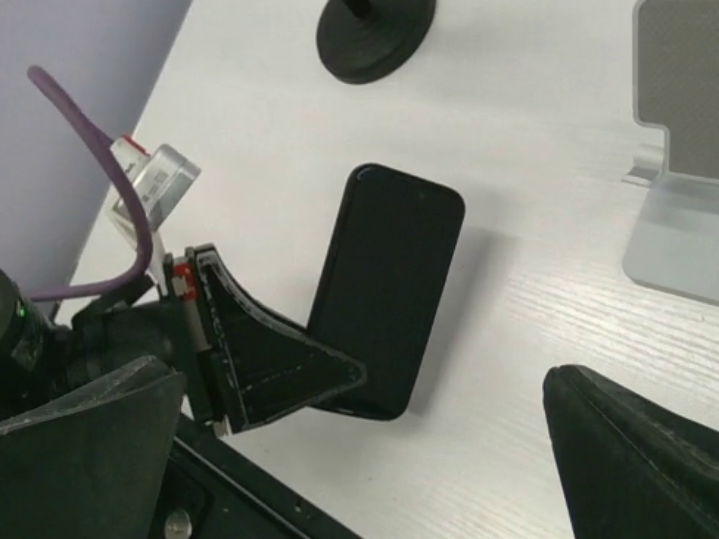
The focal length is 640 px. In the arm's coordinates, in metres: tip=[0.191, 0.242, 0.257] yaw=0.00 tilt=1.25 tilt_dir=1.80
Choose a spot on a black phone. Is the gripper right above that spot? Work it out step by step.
Black phone: pixel (400, 217)
Spot straight below the gripper: (619, 446)
Gap right in the image ≈ -0.097 m
Gap up in the image ≈ 0.133 m
Image right, in the arm's axes = (cos(yaw), sin(yaw)) = (cos(0.00), sin(0.00)) = (1.000, 0.000)
Image up, in the arm's axes = (-sin(yaw), cos(yaw)) = (0.000, 1.000)
Move = gap right × image right + gap up × image up = -0.097 × (1.000, 0.000) + 0.133 × (0.000, 1.000) = (-0.097, 0.133) m
New position = tip + move = (0.191, 0.242) + (-0.097, 0.133) = (0.094, 0.375) m
Distance to move = √((-0.097)² + 0.133²) = 0.165 m
Lined up (within 0.02 m)? 0.165 ≥ 0.02, so no
